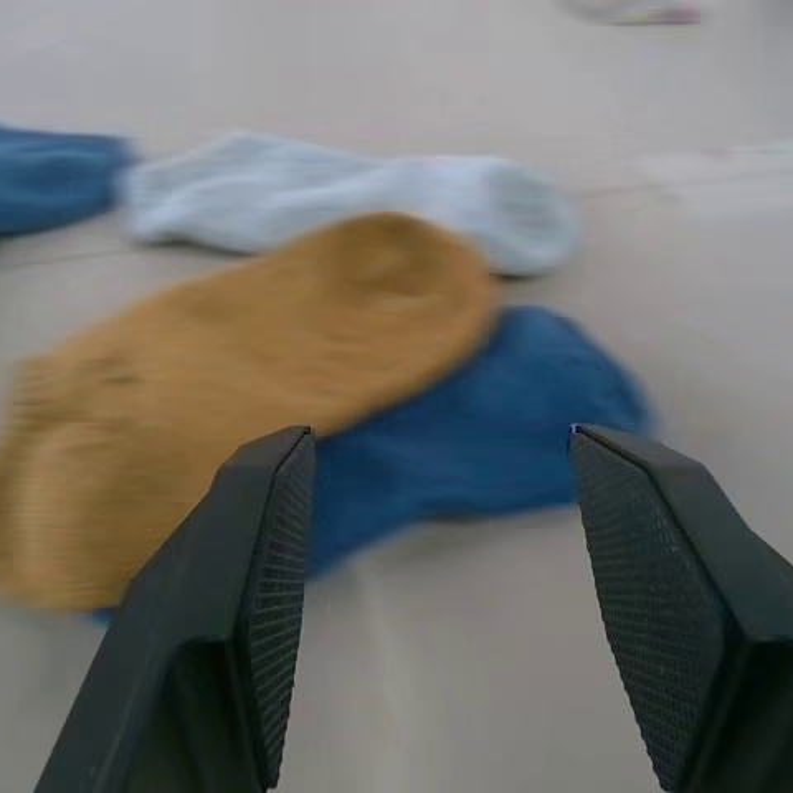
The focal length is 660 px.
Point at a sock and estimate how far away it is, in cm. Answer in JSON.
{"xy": [242, 194], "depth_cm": 23.7}
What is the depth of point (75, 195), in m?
0.244
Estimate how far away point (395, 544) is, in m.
0.157
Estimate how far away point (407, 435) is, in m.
0.171
